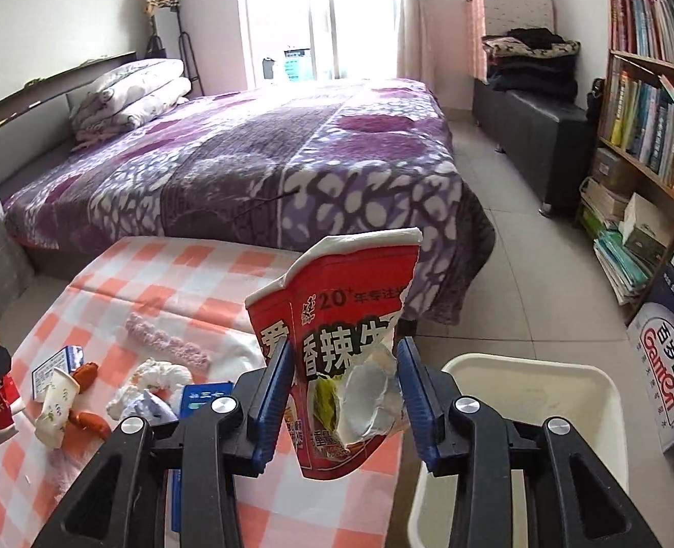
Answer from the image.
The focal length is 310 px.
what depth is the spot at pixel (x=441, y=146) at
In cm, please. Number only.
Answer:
56.5
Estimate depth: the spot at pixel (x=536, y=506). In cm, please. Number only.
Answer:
4.8
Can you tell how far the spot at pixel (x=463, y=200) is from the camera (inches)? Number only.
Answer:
18.0
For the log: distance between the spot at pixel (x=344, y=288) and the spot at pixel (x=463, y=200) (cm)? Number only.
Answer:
41.7
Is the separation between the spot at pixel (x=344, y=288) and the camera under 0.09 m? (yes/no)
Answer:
No.
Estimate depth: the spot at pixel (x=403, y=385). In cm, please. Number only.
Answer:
9.6
